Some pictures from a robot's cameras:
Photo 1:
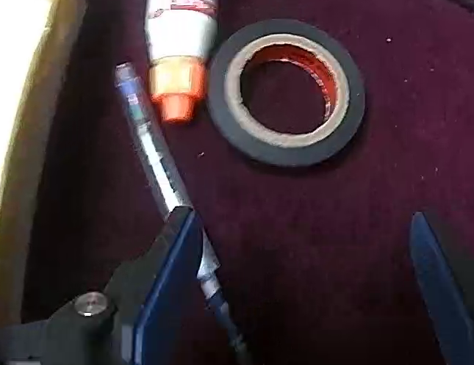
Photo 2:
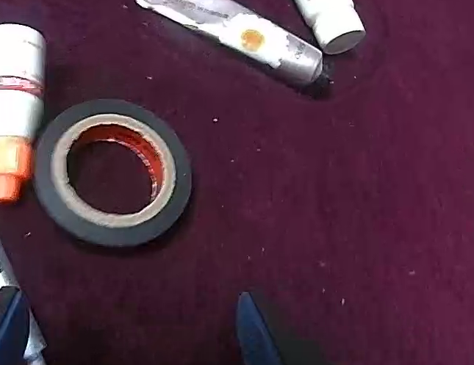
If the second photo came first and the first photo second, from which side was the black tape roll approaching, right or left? left
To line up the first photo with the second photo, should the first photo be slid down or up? down
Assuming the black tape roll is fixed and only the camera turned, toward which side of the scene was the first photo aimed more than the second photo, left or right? left
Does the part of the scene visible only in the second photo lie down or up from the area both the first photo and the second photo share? up
